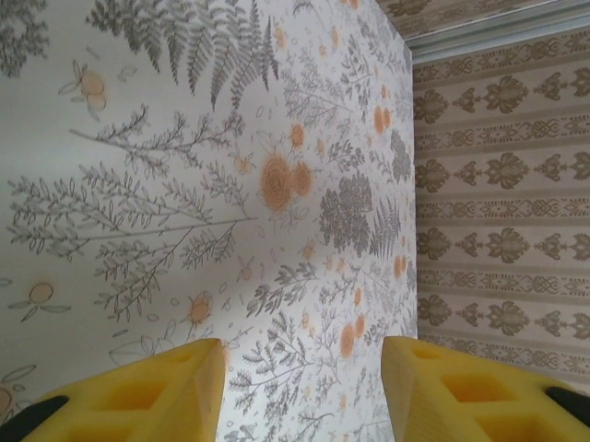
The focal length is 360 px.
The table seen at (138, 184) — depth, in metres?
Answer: 0.184 metres.
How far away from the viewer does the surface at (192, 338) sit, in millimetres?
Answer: 214 millimetres.
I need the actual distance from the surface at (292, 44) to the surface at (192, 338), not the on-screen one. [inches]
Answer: 10.0 inches.
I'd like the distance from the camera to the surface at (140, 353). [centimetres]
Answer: 18.4 centimetres.
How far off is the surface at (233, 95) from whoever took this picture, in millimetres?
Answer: 247 millimetres.
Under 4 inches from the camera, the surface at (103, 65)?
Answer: No.
